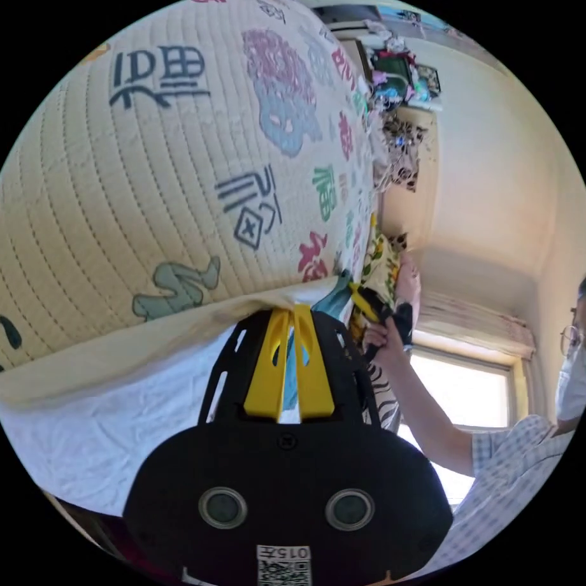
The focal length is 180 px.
The z-distance from the camera to point (285, 169) is 18.0 cm.
The estimated depth of point (157, 436) from the camera is 9.0 cm.
Point (437, 248) sits 163.7 cm from the camera.
The vector from point (157, 436) to point (283, 234) has a length of 24.0 cm.
In the depth comparison of point (342, 381) and point (350, 221), the closer one is point (342, 381).
Comparing how far point (191, 394) and point (283, 234) are from the camera, the nearer is point (191, 394).
